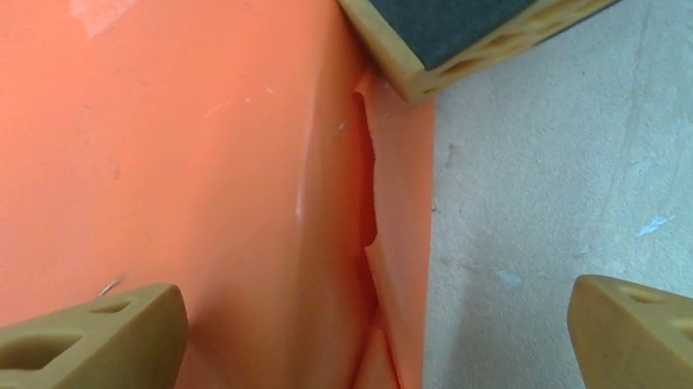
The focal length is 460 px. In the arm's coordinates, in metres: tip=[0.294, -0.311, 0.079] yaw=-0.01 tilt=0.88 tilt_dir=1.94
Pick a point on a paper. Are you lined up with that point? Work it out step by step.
Paper: pixel (191, 141)
Where the gripper would land if lowered straight down: (450, 298)
Gap right in the image ≈ -0.047 m
Gap up in the image ≈ 0.037 m
Image right, in the arm's axes = (cos(yaw), sin(yaw)) = (cos(-0.01), sin(-0.01)) = (1.000, -0.010)
Image up, in the arm's axes = (-sin(yaw), cos(yaw)) = (0.010, 1.000)
Move = gap right * image right + gap up * image up = -0.047 * (1.000, -0.010) + 0.037 * (0.010, 1.000) = (-0.047, 0.037) m
Target = tip + move = (0.294, -0.311) + (-0.047, 0.037) = (0.247, -0.274) m
Length of the move = sqrt((-0.047)^2 + 0.037^2) = 0.060 m
Lined up (within 0.02 m)? 0.060 >= 0.02, so no
